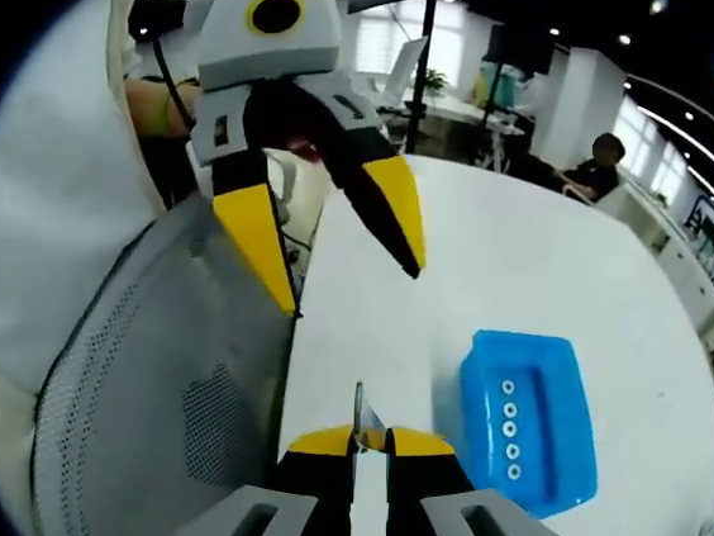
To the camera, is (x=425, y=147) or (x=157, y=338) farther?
(x=425, y=147)

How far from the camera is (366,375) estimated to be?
231 mm

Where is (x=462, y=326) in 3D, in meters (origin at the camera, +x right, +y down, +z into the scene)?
(0.119, 0.064, 0.277)

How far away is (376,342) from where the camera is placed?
0.257 meters

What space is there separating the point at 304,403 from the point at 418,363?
115mm

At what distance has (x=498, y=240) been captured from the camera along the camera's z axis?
411 mm

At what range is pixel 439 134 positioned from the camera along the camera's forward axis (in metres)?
2.479

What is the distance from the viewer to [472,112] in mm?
1819

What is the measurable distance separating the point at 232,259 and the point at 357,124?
0.179 m

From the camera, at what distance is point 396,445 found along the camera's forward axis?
81 millimetres

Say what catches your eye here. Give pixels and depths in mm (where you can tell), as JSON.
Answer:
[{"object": "container", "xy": [537, 403], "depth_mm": 204}, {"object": "thin metal tweezers", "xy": [358, 412]}]

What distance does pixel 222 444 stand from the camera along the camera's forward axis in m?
0.183

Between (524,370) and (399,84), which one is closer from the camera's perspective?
(524,370)

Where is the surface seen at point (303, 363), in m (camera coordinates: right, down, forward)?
(-0.051, 0.088, 0.234)

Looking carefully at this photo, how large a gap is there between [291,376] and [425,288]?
18.7cm

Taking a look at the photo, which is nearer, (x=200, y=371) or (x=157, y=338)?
(x=157, y=338)

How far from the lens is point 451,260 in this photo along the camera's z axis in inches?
14.12

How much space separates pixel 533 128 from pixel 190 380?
270.5 centimetres
